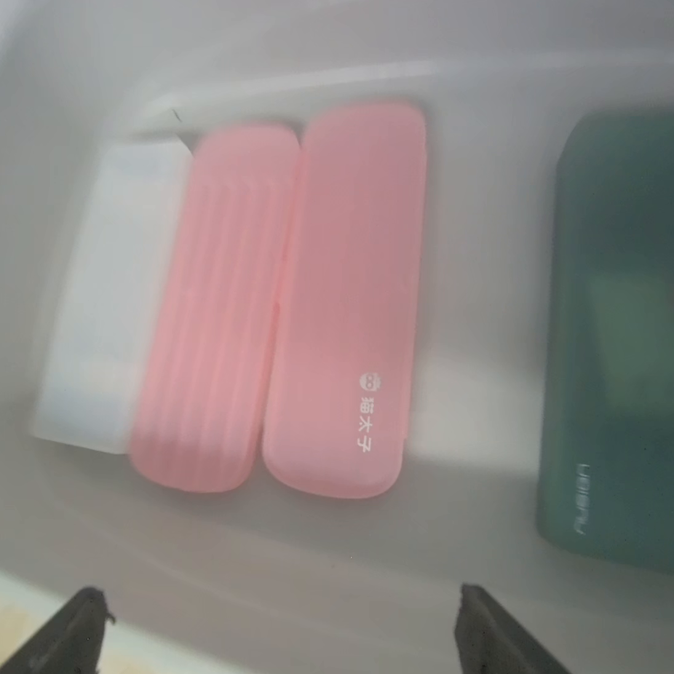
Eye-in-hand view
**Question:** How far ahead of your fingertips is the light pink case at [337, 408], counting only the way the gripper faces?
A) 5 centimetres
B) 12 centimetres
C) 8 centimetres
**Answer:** B

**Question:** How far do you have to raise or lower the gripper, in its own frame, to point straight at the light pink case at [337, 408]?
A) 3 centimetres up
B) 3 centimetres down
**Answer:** B

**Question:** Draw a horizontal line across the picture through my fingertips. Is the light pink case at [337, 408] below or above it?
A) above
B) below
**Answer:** A

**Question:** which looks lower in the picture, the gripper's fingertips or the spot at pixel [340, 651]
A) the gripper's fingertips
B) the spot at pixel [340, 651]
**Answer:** B

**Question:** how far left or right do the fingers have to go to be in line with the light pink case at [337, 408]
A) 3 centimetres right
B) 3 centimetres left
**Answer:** A

